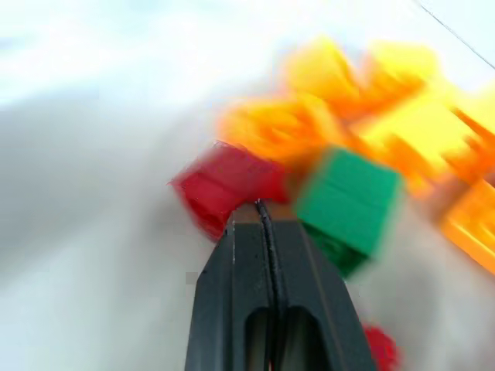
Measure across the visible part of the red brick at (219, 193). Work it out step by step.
Physical size ~ 3.3 cm
Endpoints: (191, 214), (267, 160)
Apparent size = sqrt((267 - 191)**2 + (214 - 160)**2) = 93 px
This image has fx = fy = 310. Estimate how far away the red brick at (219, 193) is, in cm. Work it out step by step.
Distance from the camera = focal length * physical size / apparent size = 310 * 3.3 / 93 = 11.0 cm
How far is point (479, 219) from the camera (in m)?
0.127
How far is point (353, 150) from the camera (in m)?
0.124
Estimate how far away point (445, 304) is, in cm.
12.1
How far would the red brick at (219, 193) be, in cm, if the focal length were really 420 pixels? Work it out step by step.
Distance from the camera = focal length * physical size / apparent size = 420 * 3.3 / 93 = 14.9 cm
